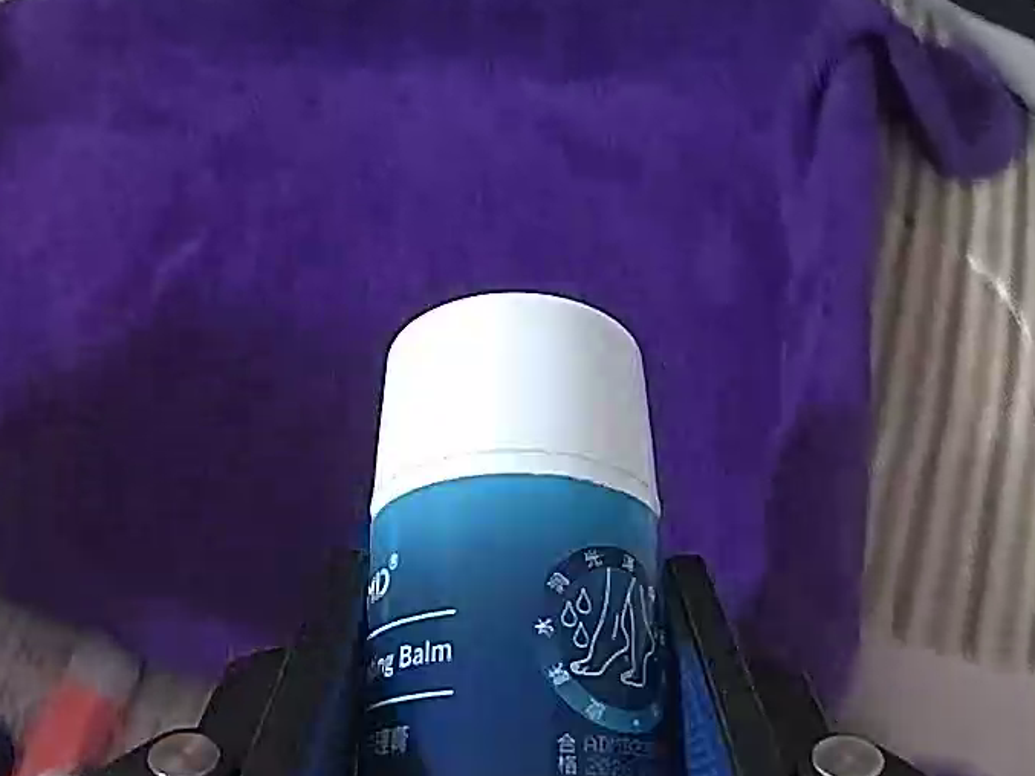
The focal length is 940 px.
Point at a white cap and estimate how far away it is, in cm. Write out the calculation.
Pixel: (499, 381)
Endpoints: (383, 406), (646, 399)
Size in the image = sqrt((646 - 383)^2 + (406 - 399)^2) = 263 px
Physical size: about 3.1 cm
Depth = focal length * physical size / size in the image = 940 * 3.1 / 263 = 11.1 cm
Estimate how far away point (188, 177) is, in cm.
29.2
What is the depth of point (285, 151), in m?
0.288
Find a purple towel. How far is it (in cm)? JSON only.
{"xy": [83, 359], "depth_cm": 26.0}
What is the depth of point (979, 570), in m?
0.186
